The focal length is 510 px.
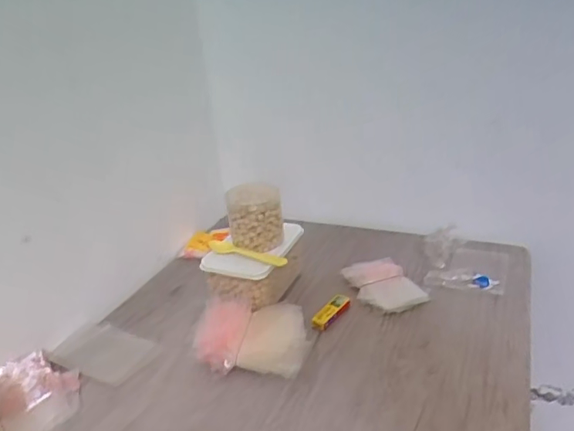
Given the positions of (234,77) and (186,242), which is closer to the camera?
(234,77)

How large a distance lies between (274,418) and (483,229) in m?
0.667

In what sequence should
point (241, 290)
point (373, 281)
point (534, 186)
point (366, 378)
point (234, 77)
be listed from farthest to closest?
point (534, 186) → point (373, 281) → point (241, 290) → point (366, 378) → point (234, 77)

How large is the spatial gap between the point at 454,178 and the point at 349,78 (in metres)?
0.455

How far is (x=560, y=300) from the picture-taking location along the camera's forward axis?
1.176m

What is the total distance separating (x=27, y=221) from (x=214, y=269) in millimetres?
317

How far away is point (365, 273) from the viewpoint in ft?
3.250

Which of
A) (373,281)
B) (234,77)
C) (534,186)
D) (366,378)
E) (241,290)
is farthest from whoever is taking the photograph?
(534,186)

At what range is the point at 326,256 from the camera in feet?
3.458

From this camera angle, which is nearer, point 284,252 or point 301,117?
point 301,117

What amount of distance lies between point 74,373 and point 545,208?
0.978m

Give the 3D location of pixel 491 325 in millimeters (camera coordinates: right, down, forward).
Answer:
(343, 184, 846)

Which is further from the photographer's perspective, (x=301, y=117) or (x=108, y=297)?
(x=108, y=297)

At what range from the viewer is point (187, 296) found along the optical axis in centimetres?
97.2

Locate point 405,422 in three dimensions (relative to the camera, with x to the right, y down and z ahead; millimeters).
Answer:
(153, 267, 655)

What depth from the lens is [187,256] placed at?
1.091 metres

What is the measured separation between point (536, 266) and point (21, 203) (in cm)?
106.1

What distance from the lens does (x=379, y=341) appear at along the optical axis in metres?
0.825

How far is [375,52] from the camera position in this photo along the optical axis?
63.6 cm

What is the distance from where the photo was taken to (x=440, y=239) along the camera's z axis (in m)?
1.097

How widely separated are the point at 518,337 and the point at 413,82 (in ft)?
1.425

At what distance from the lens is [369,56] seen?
63.7cm

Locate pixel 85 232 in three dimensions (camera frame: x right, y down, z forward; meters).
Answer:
(-0.358, 0.029, 0.898)
